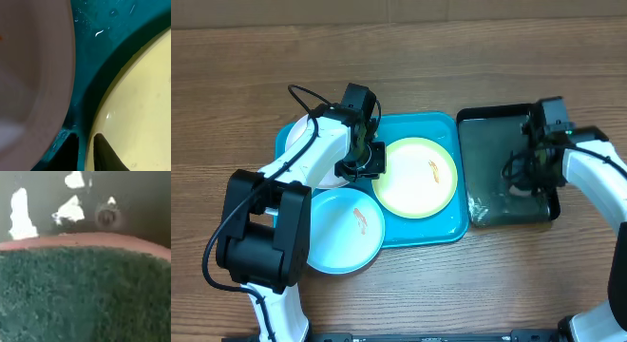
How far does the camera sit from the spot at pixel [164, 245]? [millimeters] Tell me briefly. Maybe 117 mm.
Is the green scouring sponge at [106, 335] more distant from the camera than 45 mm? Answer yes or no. Yes
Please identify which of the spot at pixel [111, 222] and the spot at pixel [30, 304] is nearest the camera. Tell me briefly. That would be the spot at pixel [30, 304].
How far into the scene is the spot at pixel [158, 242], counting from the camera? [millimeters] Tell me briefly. Estimated at 118 mm.
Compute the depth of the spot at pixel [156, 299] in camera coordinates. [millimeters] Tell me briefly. Looks like 75 mm.
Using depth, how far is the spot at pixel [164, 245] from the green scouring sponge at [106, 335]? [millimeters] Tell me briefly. approx 52 mm
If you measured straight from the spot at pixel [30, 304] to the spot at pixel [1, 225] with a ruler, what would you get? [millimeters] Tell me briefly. Approximately 49 mm.
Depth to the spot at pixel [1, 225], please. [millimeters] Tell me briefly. Around 122 mm.
